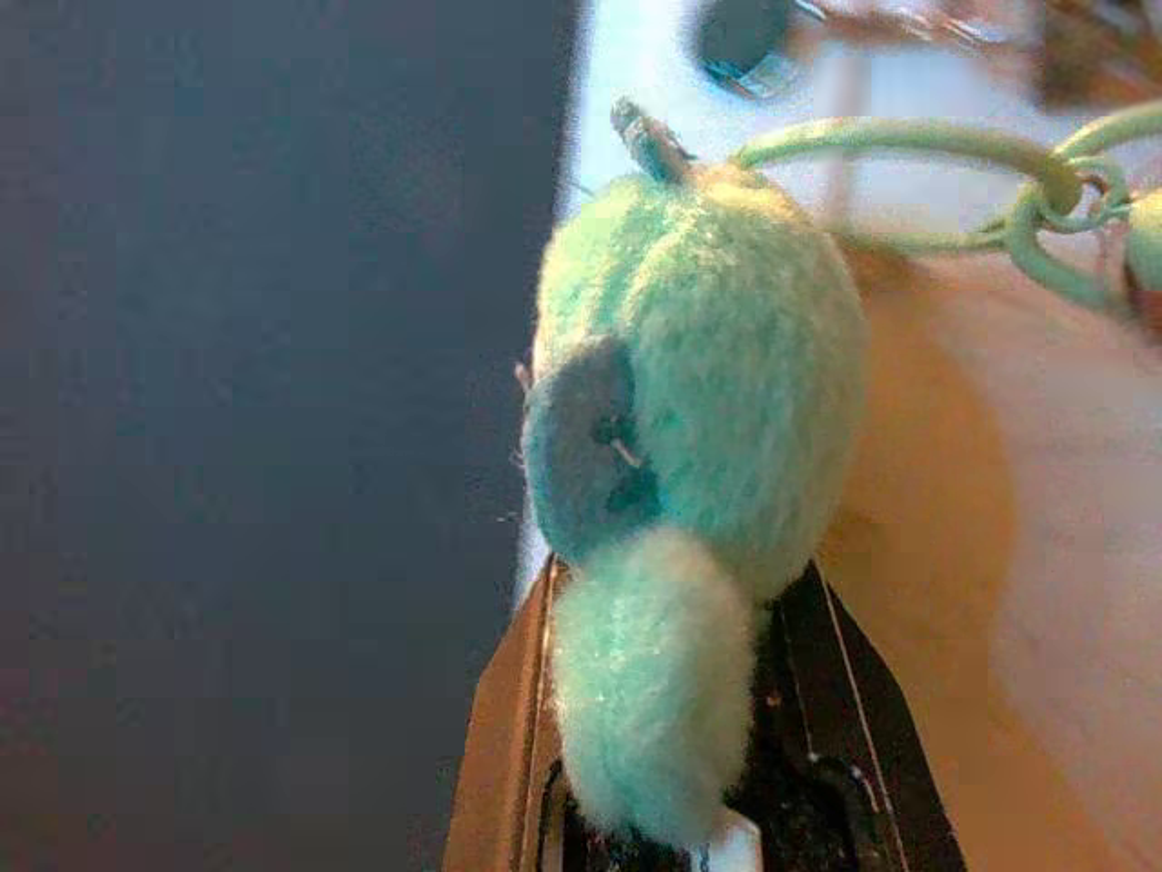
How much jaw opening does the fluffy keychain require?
3.1 cm
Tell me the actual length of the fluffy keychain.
6.7 cm
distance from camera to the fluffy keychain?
6.5 cm
